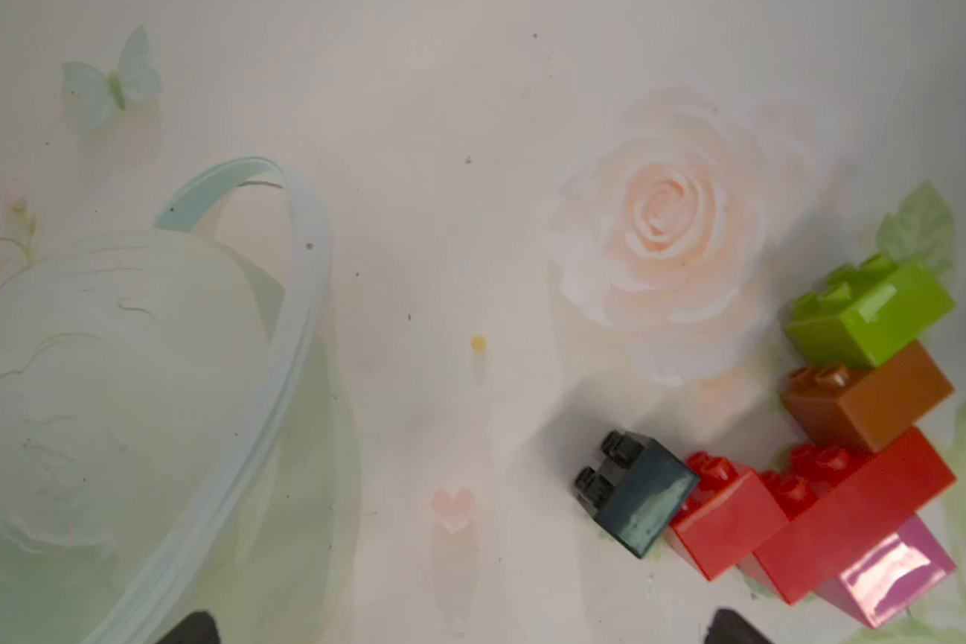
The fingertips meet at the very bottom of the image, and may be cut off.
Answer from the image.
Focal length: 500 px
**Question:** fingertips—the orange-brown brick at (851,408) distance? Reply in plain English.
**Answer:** About 145 millimetres straight-line.

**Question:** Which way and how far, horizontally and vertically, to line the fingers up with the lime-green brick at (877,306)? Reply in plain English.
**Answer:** 133 millimetres right and 29 millimetres up should do it.

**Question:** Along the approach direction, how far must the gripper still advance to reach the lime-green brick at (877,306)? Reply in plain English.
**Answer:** 89 millimetres from the fingertips.

